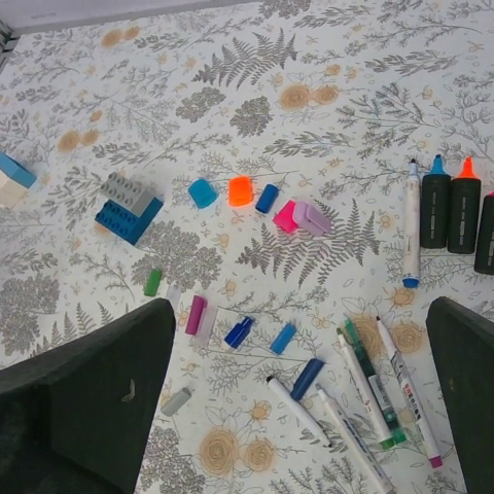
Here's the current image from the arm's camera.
From where the picture was taken, the white pen near (275, 385) is about 416 mm away.
Lining my fingers up with the white pen near (275, 385) takes a sideways move of 25 mm left.
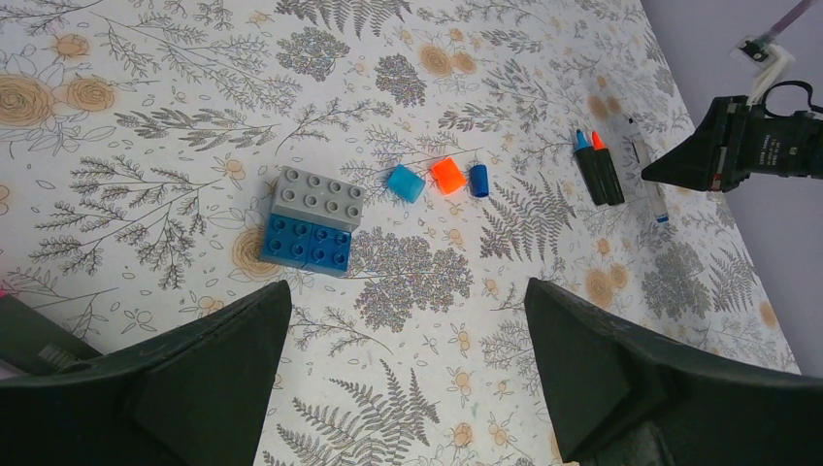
From where the picture was taken, the small blue cap near (478, 174) is about 424 mm away.
Lining my fingers up with the small blue cap near (478, 174) takes a sideways move of 68 mm right.
